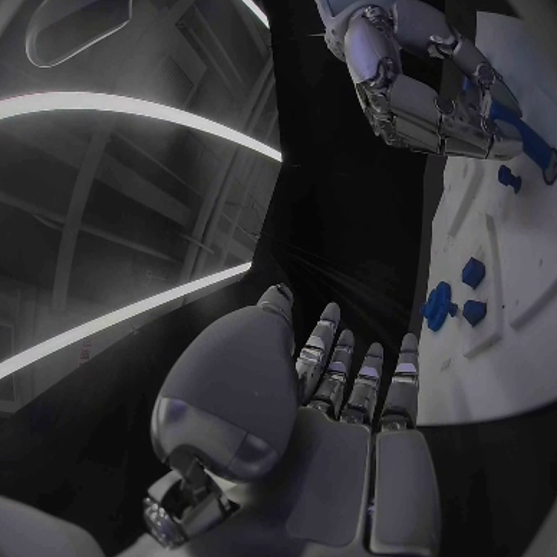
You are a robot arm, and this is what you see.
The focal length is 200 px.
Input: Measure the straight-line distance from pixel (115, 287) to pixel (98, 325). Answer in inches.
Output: 35.9 inches
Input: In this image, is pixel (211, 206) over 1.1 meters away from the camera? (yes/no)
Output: Yes
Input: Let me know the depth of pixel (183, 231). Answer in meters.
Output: 2.285 meters
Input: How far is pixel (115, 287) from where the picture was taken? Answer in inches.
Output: 69.7 inches
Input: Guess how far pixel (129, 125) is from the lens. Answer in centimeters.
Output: 138.6 centimeters
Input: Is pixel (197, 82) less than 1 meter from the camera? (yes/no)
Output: No
